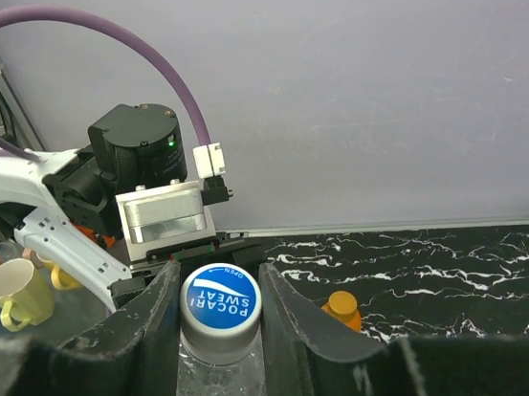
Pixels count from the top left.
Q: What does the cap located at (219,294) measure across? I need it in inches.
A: Edge to edge, the cap located at (219,294) spans 1.0 inches.
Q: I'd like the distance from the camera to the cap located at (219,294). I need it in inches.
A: The cap located at (219,294) lies at roughly 5.0 inches from the camera.
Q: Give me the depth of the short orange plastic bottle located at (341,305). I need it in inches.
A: Along the camera's viewing axis, the short orange plastic bottle located at (341,305) is 20.5 inches out.
